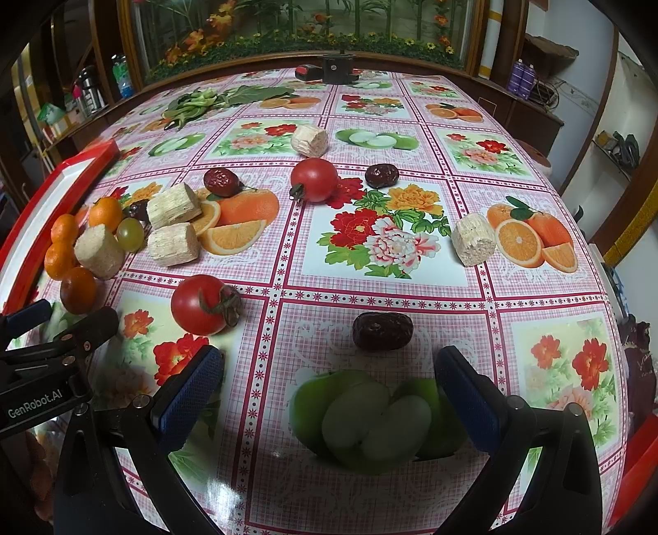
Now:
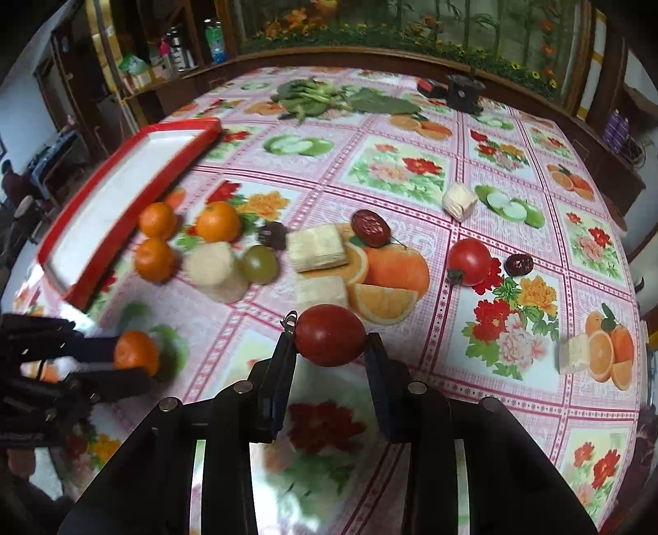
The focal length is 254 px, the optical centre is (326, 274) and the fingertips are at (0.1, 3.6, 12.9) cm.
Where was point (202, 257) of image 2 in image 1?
[84, 240]
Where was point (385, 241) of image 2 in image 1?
[236, 189]
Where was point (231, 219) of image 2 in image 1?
[113, 209]
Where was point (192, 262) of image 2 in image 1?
[78, 246]
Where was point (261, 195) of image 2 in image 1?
[142, 189]
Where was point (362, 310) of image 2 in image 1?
[213, 248]
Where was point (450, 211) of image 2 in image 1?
[299, 150]
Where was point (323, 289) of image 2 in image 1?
[167, 233]
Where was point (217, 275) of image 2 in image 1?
[93, 250]
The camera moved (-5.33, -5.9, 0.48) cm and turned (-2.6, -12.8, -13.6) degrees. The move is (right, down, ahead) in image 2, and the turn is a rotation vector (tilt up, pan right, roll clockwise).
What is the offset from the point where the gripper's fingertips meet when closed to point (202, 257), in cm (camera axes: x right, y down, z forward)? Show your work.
Match in image 1: (84, 240)
Lens distortion: too large to triangulate
Estimated depth ~ 14.8 cm
Right of the camera ~ -8.0 cm
Down from the camera ~ -1.1 cm
From the fingertips = (right, down, depth) - fingertips = (-8.0, -1.1, 14.8) - (0.1, 3.6, 12.9) = (-8.1, -4.7, 1.9) cm
Between the fingers? no
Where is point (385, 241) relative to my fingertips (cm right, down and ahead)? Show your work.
Match in image 1: (236, 189)
Lens distortion: too large to triangulate
Estimated depth ~ 17.1 cm
Right of the camera ~ 4.1 cm
Down from the camera ~ -2.3 cm
From the fingertips = (right, down, depth) - fingertips = (4.1, -2.3, 17.1) - (0.1, 3.6, 12.9) = (4.0, -5.9, 4.2) cm
Between the fingers? no
